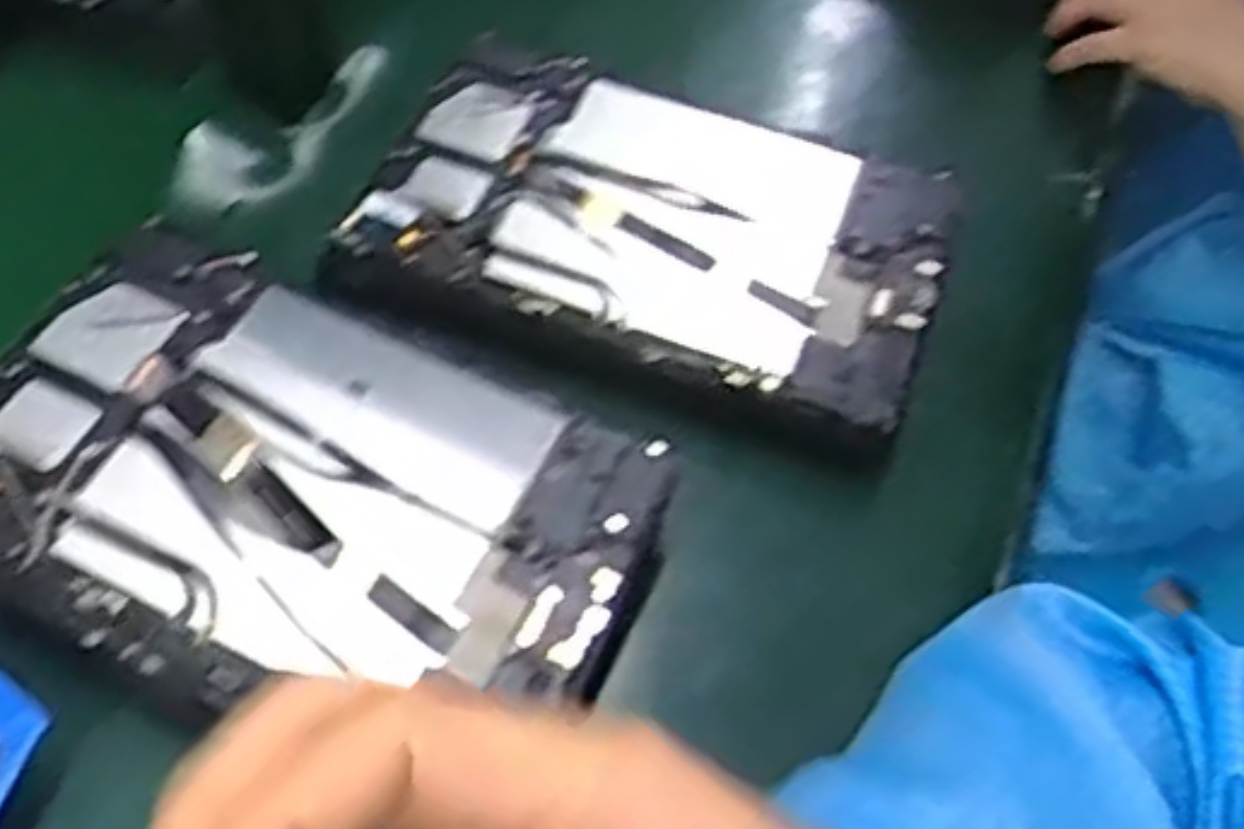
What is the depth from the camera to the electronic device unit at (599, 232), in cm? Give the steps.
Edge pixels: (380, 164), (925, 347)
Actual span across the view: about 25.1 cm
Span in pixels = sqrt((925 - 380)^2 + (347 - 164)^2) = 575 px
Focal length: about 1350 px
Depth = focal length * actual span / span in pixels = 1350 * 25.1 / 575 = 58.9 cm
